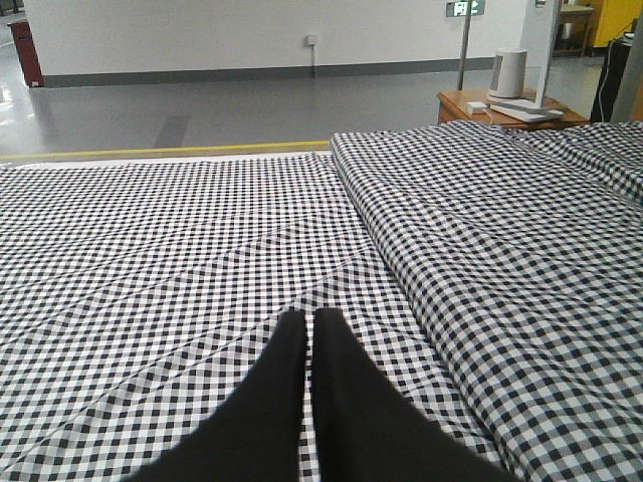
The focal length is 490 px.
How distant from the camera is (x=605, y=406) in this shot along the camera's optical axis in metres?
0.55

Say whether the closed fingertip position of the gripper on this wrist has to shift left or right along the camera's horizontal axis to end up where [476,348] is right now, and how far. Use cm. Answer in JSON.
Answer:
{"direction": "right", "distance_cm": 21.5}

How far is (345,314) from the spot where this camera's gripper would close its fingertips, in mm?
719

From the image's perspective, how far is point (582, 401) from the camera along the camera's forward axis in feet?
1.81

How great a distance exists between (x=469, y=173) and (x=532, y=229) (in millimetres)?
279

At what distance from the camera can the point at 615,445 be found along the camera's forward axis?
505 millimetres

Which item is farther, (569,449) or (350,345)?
(569,449)

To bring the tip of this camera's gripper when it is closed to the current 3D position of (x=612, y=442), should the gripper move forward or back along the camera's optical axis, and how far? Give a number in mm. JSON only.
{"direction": "forward", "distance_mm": 387}

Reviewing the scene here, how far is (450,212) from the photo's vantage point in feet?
3.24

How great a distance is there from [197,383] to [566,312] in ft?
1.70

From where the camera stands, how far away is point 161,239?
1.08m

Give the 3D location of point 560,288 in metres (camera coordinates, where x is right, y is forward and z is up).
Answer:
(0.366, 0.740, -0.102)

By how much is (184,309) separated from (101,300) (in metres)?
0.16

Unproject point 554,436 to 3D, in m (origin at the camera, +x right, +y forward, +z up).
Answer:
(0.254, 0.526, -0.227)

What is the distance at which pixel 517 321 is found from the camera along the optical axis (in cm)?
67.2

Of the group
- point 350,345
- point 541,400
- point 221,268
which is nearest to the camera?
point 350,345

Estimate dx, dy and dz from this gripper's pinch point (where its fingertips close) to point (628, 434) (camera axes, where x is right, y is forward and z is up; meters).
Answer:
(0.327, 0.396, -0.192)

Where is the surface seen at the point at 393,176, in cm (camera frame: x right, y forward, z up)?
(19.3, 117.5, 10.3)

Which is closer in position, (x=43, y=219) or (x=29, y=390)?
(x=29, y=390)

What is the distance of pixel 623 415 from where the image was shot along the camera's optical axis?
53.7 cm

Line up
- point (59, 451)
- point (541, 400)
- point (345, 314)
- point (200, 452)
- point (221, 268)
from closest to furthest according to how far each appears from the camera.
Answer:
point (200, 452) → point (541, 400) → point (59, 451) → point (345, 314) → point (221, 268)

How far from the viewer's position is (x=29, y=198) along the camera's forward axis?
1.29 meters

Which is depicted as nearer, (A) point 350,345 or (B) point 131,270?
(A) point 350,345

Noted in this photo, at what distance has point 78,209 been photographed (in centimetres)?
122.0

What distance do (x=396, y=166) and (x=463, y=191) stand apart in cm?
20.6

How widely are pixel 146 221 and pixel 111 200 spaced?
175mm

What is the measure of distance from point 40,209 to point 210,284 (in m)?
0.58
